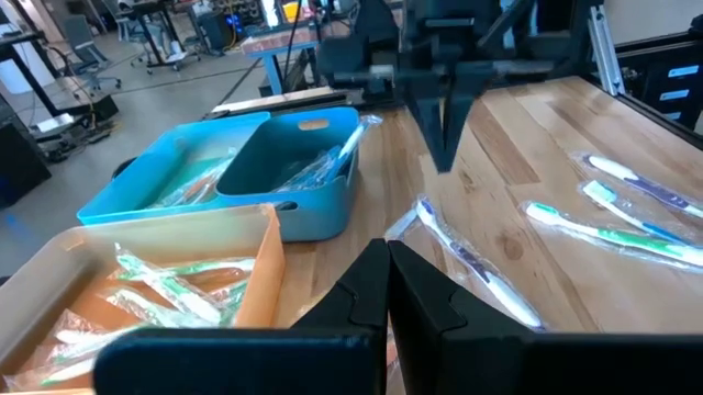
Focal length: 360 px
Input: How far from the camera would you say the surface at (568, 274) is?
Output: 30.5 centimeters.
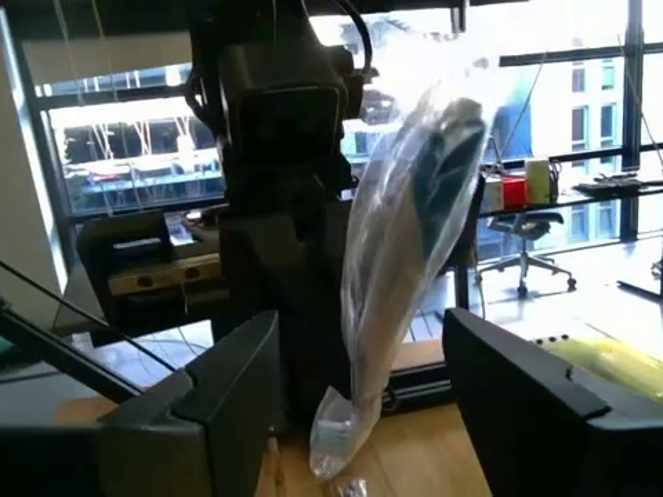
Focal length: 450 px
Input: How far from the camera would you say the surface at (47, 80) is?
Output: 290.8 centimeters.
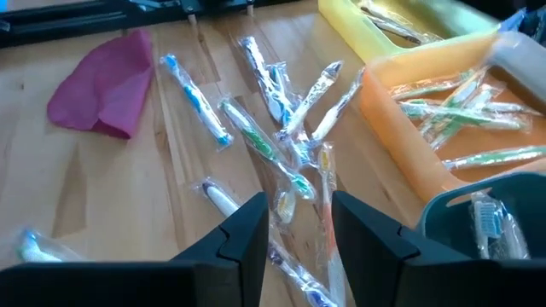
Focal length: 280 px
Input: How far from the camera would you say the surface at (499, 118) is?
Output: 35.5 centimeters.
